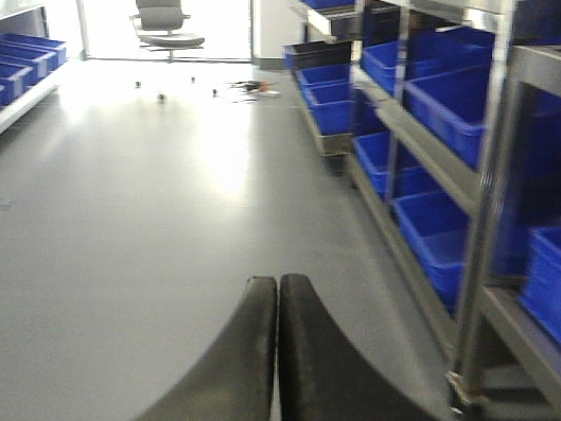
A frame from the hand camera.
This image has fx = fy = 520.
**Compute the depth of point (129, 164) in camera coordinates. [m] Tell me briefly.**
I'd estimate 2.83 metres.

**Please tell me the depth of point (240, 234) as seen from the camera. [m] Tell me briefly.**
Roughly 2.12 metres.

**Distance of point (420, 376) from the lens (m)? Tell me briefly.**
Depth: 1.42 metres.

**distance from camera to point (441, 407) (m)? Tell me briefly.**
Somewhere near 1.34 metres.

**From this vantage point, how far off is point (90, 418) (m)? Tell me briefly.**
It's roughly 1.28 metres from the lens.

